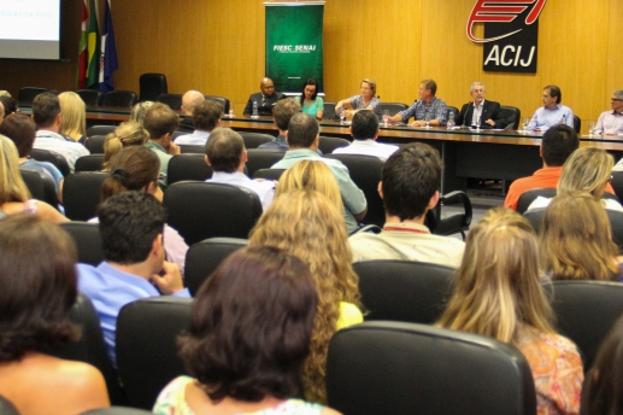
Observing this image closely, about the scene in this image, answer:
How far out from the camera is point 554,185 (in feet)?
18.8

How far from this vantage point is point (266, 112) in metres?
13.3

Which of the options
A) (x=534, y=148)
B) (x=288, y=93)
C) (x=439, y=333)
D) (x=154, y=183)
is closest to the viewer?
(x=439, y=333)

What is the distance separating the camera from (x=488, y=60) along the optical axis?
14.1 metres

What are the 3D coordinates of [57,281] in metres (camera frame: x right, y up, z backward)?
(-0.56, -0.16, -2.20)

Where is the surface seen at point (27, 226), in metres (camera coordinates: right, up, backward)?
(-0.63, -0.04, -2.22)

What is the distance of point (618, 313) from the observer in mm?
2923

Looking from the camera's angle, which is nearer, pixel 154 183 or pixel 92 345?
pixel 92 345

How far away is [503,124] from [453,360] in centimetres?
1007

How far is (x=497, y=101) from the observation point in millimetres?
13448

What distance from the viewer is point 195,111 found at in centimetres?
745

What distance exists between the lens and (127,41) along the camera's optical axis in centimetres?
1695

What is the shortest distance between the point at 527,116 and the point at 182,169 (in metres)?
8.69

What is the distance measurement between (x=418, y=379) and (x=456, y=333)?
13cm

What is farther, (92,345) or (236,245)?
(236,245)

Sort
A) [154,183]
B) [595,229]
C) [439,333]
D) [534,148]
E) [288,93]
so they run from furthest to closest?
[288,93] > [534,148] > [154,183] > [595,229] > [439,333]

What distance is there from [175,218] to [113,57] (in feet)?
39.7

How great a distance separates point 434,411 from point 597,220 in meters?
1.26

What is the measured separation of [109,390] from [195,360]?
110cm

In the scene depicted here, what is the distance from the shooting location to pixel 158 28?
16.7m

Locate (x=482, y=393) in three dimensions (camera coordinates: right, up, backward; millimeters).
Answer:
(362, -394, -2105)

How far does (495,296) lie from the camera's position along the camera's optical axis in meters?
2.48

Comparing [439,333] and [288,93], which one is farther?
[288,93]
